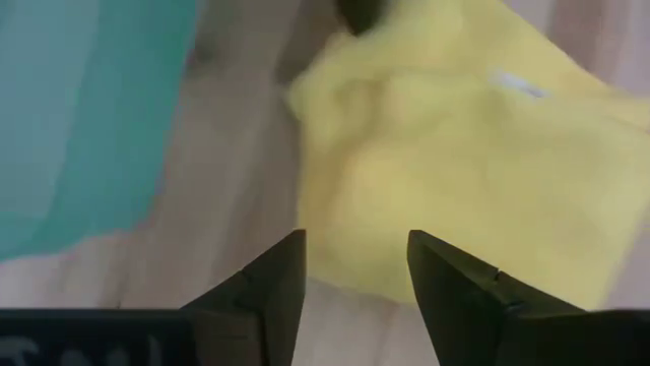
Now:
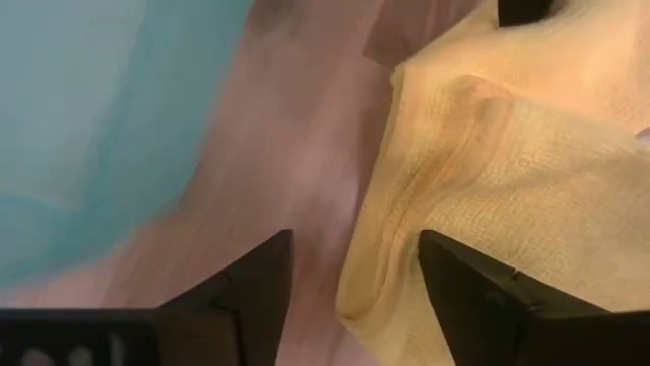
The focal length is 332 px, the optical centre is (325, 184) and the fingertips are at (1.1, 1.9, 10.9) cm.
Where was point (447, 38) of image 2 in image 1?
[323, 53]
